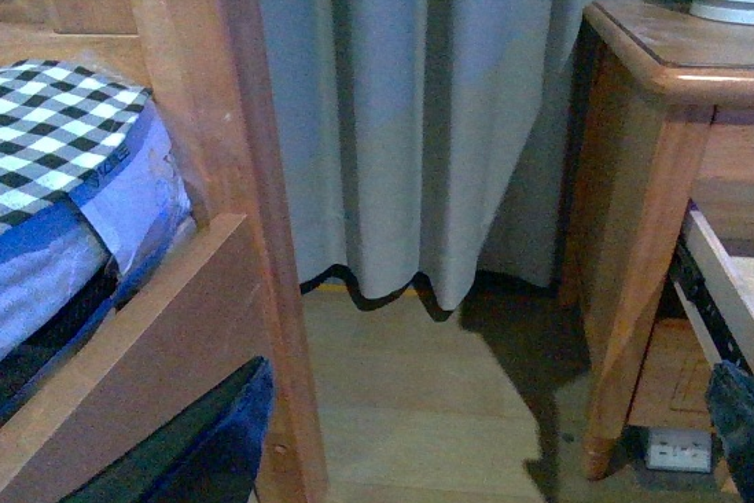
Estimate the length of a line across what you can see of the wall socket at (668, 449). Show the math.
Physical size: about 8.3 cm
Edges: (646, 448), (710, 452)
Size in the image = sqrt((710 - 646)^2 + (452 - 448)^2) = 64 px
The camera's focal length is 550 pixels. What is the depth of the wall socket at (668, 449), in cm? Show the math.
Distance = focal length * physical size / size in the image = 550 * 8.3 / 64 = 71.3 cm
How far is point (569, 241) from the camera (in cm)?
88.6
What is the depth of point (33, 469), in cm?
22.2
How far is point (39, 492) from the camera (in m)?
0.225
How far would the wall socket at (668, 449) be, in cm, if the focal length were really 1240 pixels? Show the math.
Distance = focal length * physical size / size in the image = 1240 * 8.3 / 64 = 160.8 cm
